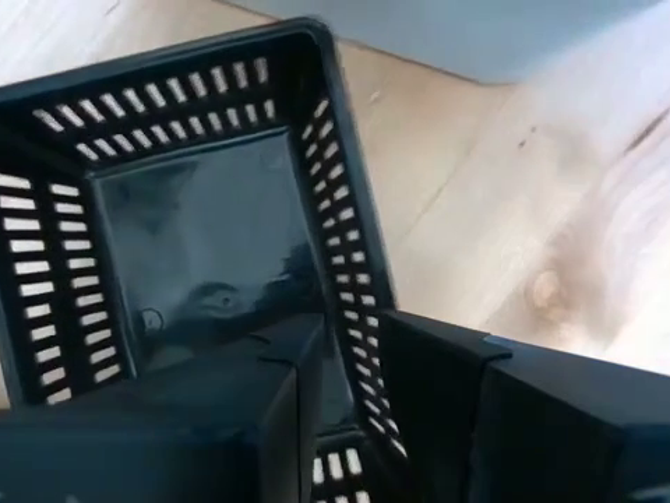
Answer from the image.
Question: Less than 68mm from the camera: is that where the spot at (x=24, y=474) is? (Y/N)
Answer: Y

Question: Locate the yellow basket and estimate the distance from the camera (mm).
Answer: no yellow basket in view

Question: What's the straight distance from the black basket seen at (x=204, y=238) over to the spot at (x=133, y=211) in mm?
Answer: 31

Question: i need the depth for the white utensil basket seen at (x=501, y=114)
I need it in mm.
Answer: can't see any white utensil basket

